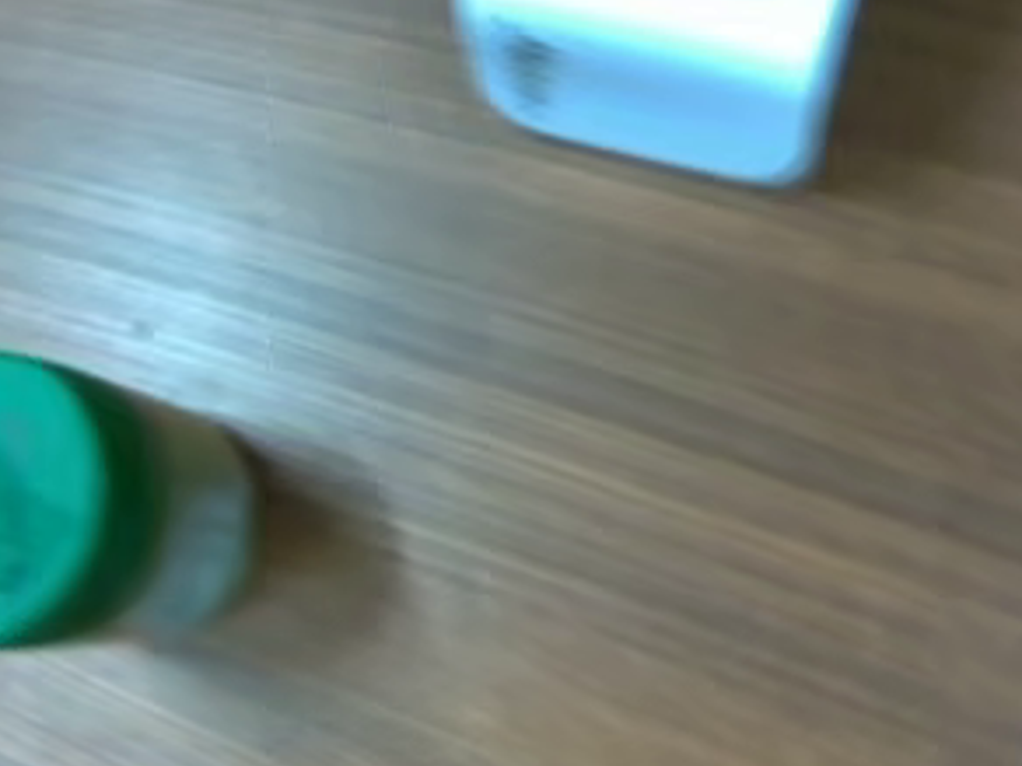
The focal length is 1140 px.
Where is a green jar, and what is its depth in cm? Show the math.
Position in the image: (50, 501)
Endpoints: (47, 365), (47, 638)
Span in the image = 638 − 365 = 273 px
Physical span ≈ 5.8 cm
Depth = focal length × physical span / span in the image = 1140 × 5.8 / 273 = 24.2 cm
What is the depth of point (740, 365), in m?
0.297
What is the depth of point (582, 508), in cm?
29.8
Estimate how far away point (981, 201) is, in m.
0.293
